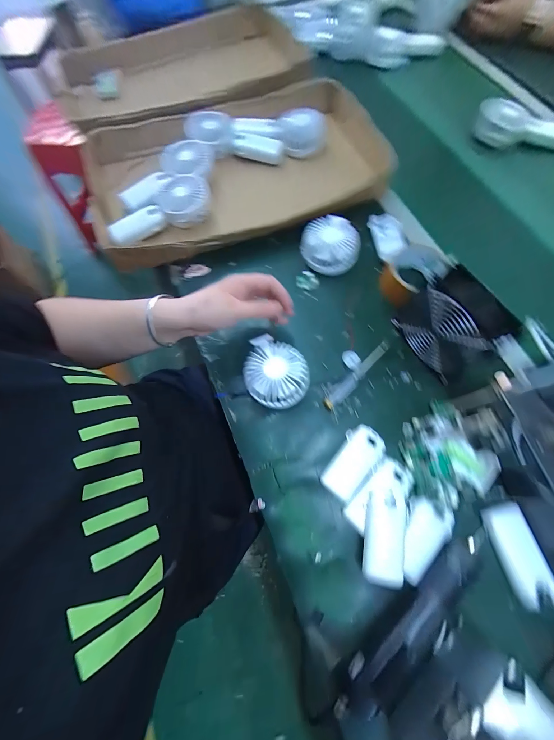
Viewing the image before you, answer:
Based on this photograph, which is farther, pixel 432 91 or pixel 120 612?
pixel 432 91

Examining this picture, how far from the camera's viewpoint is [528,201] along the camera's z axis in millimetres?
675

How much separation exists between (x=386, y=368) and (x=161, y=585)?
14.42 inches

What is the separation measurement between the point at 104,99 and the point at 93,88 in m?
0.034

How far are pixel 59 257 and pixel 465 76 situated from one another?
178.5 cm

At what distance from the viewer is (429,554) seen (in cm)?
31.6

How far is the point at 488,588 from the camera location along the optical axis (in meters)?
0.326

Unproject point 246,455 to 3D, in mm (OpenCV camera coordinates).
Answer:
(-42, 119, 376)

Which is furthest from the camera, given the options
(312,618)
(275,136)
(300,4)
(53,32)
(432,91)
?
(53,32)

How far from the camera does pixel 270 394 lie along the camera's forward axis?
0.369 meters

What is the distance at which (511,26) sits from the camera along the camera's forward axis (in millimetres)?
651

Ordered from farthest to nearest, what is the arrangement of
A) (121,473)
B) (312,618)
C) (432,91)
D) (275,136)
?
(432,91) → (275,136) → (312,618) → (121,473)

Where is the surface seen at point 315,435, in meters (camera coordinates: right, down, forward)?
(0.054, 0.091, 0.381)

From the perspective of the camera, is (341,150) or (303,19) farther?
(303,19)

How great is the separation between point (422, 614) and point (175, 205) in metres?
0.666

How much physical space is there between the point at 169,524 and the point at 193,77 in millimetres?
1027

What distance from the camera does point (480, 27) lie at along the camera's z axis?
2.144ft

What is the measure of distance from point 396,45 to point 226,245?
658mm

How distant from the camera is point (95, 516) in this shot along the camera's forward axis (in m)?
0.207

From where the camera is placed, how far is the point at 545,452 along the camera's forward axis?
291 millimetres

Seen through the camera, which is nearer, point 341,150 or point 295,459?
point 295,459

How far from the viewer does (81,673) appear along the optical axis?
0.495 ft

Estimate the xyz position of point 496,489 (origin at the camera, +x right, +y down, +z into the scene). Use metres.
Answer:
(0.268, 0.146, 0.334)
